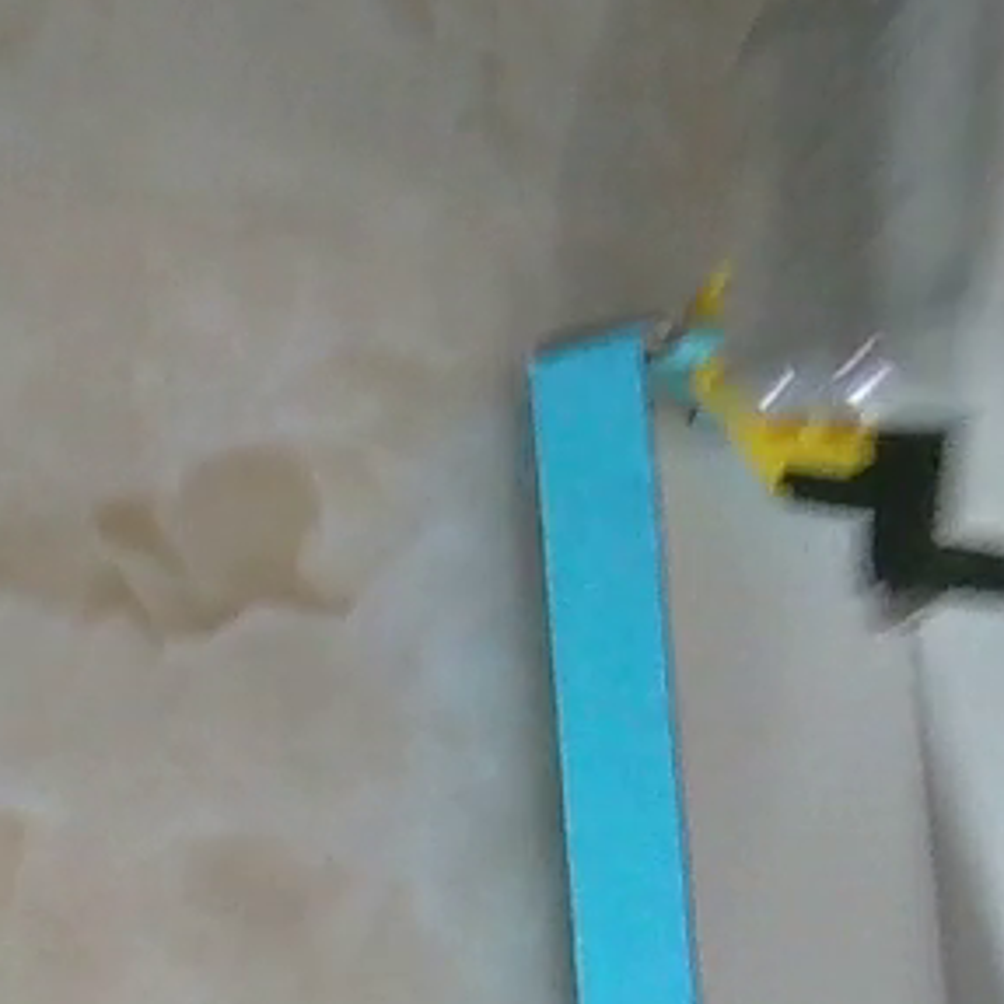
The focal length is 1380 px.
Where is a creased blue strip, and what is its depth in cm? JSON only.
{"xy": [592, 467], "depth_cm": 22.4}
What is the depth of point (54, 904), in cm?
18.4
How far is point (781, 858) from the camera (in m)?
0.281
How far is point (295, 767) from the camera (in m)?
0.210
